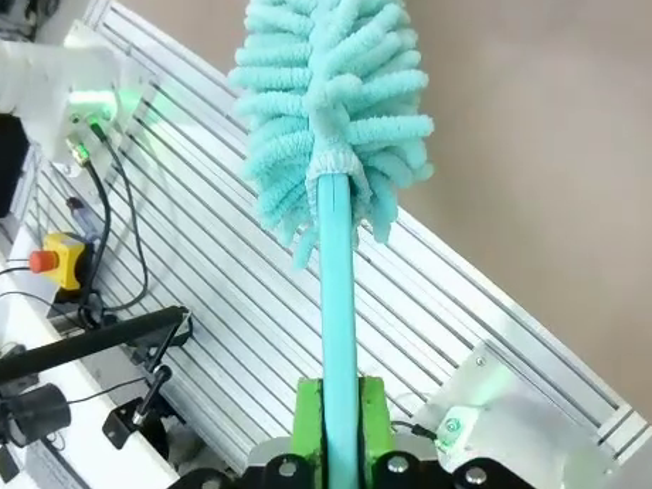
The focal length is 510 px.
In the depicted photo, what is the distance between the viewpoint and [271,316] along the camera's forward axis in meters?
0.67

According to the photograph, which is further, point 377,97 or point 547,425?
point 547,425

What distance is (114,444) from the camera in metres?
0.68

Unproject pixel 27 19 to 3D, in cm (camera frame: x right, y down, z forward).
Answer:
(-128.8, -99.1, 180.9)

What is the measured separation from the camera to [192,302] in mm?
724

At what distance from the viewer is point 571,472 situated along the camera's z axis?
510 millimetres

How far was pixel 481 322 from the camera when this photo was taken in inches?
21.58

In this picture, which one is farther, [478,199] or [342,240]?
[478,199]

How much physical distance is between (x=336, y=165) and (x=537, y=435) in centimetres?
47.7

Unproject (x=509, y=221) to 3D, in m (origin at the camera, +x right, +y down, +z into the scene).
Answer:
(0.149, -0.019, 0.398)

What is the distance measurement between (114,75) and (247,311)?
1.359 ft

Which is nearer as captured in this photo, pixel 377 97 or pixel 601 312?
pixel 377 97

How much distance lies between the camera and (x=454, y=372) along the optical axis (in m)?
0.57

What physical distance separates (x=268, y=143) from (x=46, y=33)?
224.2cm

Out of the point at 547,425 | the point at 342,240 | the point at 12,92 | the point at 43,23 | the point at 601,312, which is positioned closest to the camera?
the point at 342,240

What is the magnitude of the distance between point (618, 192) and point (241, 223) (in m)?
0.46

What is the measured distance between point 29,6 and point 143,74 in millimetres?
1654

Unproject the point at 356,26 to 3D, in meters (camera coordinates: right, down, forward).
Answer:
(0.010, -0.069, 0.151)

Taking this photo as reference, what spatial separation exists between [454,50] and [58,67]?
1.808ft

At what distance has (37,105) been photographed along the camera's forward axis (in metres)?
0.63

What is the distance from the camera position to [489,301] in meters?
0.54

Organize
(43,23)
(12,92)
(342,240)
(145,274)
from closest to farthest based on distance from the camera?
(342,240)
(12,92)
(145,274)
(43,23)

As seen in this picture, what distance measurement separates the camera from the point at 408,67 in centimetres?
15.1
